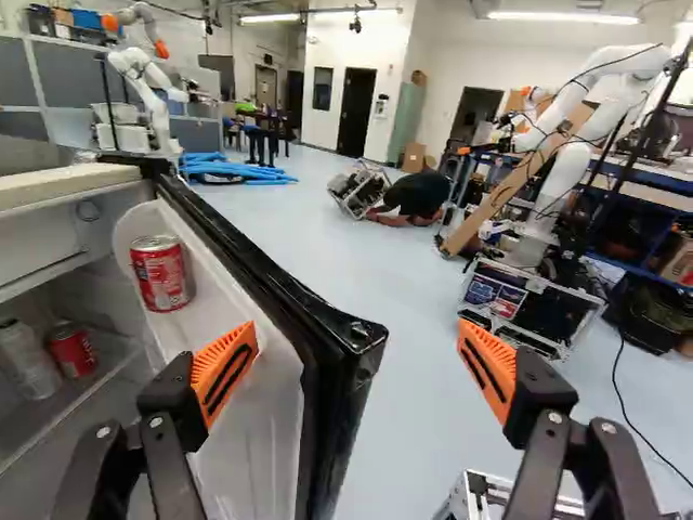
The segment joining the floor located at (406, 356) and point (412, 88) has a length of 6.18 m.
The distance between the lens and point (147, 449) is 0.09 m.
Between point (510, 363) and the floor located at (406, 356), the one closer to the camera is point (510, 363).
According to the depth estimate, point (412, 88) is 5.52 m from the camera.
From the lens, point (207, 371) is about 0.13 m away.
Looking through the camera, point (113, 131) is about 1.95 m away.
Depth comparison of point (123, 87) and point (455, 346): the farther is point (123, 87).
